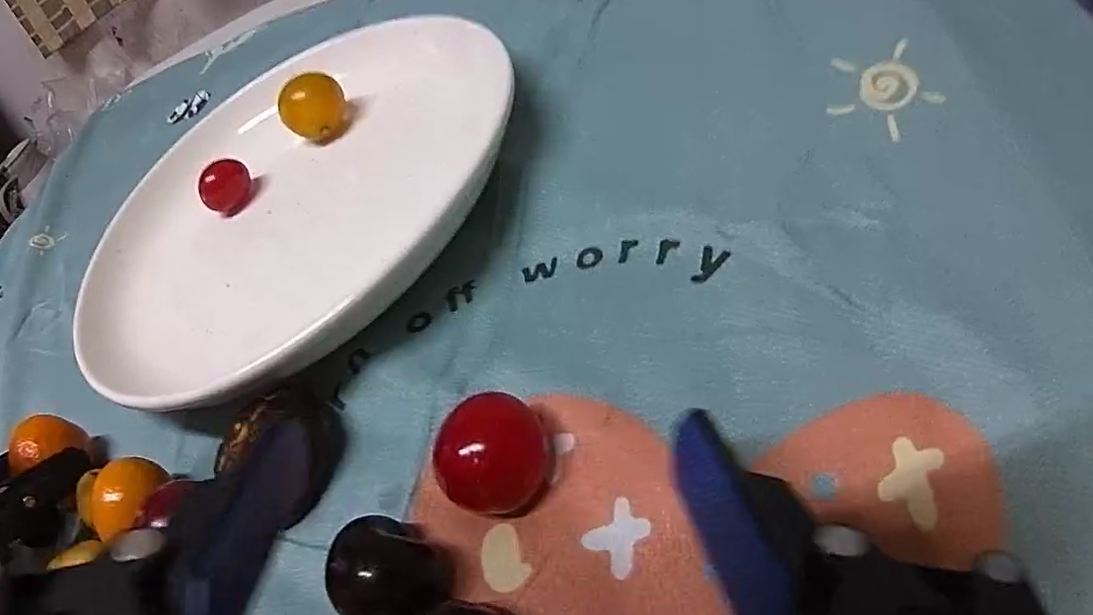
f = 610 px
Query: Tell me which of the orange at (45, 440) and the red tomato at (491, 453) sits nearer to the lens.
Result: The red tomato
